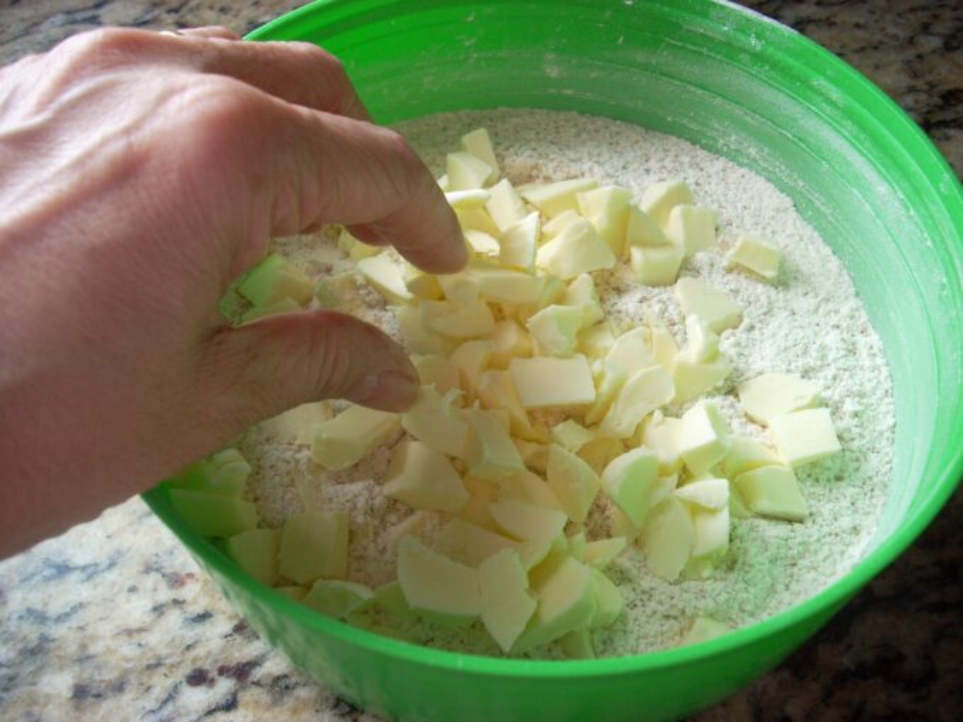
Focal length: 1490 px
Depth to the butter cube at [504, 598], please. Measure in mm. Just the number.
428

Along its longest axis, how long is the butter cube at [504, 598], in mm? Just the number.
29

